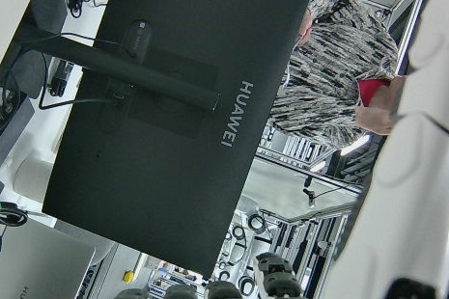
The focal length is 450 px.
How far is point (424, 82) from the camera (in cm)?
9.7
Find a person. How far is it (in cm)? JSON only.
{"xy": [339, 50], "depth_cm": 138.3}
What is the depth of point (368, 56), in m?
1.369
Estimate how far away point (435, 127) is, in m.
0.089
